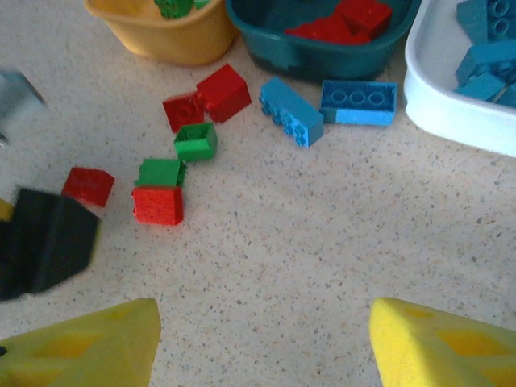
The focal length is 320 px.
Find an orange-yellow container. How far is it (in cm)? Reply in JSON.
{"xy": [196, 39], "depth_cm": 30.3}
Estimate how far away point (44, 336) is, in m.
0.07
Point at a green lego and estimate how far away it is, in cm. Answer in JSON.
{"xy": [196, 141], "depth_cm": 27.4}
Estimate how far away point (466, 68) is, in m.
0.27
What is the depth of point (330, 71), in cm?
27.7
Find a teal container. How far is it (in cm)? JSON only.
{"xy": [312, 60], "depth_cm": 27.2}
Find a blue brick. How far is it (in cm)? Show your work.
Pixel: (291, 112)
Edge pixels: (263, 86), (318, 138)
Apparent size = sqrt((318 - 263)^2 + (138 - 86)^2) = 76 px
Actual size: about 6.8 cm
Depth = focal length * actual size / apparent size = 320 * 6.8 / 76 = 28.6 cm
